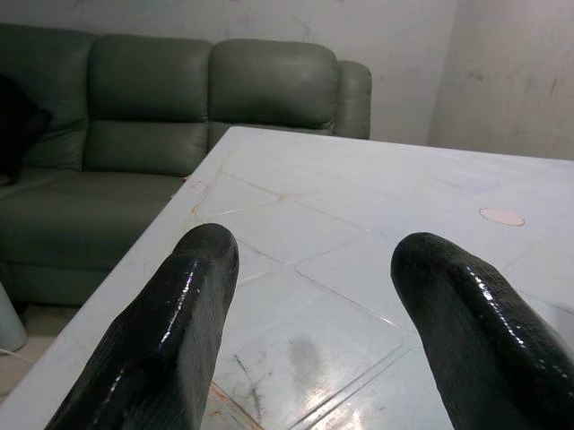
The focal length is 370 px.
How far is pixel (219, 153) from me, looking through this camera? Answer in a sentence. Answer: The camera is 24.3 inches from pixel (219, 153).
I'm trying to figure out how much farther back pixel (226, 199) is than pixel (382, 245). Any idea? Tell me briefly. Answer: Approximately 3.1 inches.
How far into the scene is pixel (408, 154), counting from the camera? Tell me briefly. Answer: Maybe 29.4 inches.
